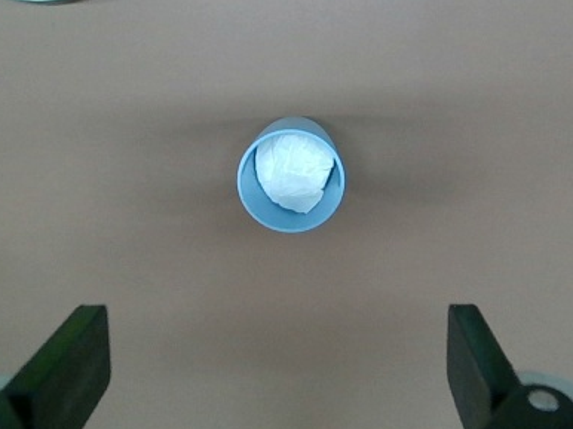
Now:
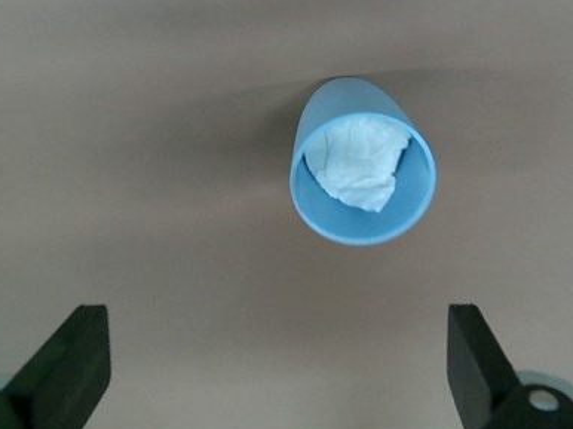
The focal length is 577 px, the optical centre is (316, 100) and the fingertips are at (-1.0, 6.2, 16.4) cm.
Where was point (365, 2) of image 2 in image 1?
[314, 61]
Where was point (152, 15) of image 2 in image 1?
[154, 60]
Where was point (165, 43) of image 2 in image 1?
[162, 82]
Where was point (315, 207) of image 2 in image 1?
[258, 206]
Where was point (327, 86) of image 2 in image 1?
[279, 121]
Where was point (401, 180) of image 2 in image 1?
[326, 193]
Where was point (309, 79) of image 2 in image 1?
[268, 117]
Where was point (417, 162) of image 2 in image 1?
[335, 179]
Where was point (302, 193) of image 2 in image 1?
[249, 195]
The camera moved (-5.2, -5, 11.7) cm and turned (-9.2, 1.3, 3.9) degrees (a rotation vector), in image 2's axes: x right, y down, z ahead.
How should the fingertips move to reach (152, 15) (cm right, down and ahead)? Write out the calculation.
In image 1: (154, 60)
Lens distortion: small
Corrected for the turn = (154, 60) rotated by (9.2, -1.3, -3.9) degrees = (130, -23)
Parallax in y = -23 − 15 = -38 px
Pixels from centre = -23 − 100 = -123 px
Depth = (focal length × move down − pixels from centre × move ahead) / parallax = (577 × (-5) − (-123) × 11.7) / (-38) = (-2885 − (-1439.1)) / (-38) = -1445.9 / (-38) = 38.1 cm
Right of the camera = (x − centre x) × depth / focal length = (152 − 316) × 38.1 / 577 = -10.8 cm
Down from the camera = (y − centre y) × depth / focal length = (15 − 100) × 38.1 / 577 = -5.6 cm
From the fingertips = (right, down, depth) − fingertips = (-10.8, -5.6, 38.1) − (-1.0, 6.2, 16.4) = (-9.8, -11.8, 21.7) cm
If I closed now, would that point be between the fingertips? no
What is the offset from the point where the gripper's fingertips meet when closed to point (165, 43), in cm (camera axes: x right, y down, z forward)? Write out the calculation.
In image 1: (162, 82)
Lens distortion: small
Corrected for the turn = (162, 82) rotated by (9.2, -1.3, -3.9) degrees = (141, -1)
Parallax in y = -1 − 43 = -44 px
Pixels from centre = -1 − 100 = -101 px
Depth = (focal length × move down − pixels from centre × move ahead) / parallax = (577 × (-5) − (-101) × 11.7) / (-44) = (-2885 − (-1181.7)) / (-44) = -1703.3 / (-44) = 38.7 cm
Right of the camera = (x − centre x) × depth / focal length = (165 − 316) × 38.7 / 577 = -10.1 cm
Down from the camera = (y − centre y) × depth / focal length = (43 − 100) × 38.7 / 577 = -3.8 cm
From the fingertips = (right, down, depth) − fingertips = (-10.1, -3.8, 38.7) − (-1.0, 6.2, 16.4) = (-9.1, -10.0, 22.3) cm
If I closed now, would that point be between the fingertips? no
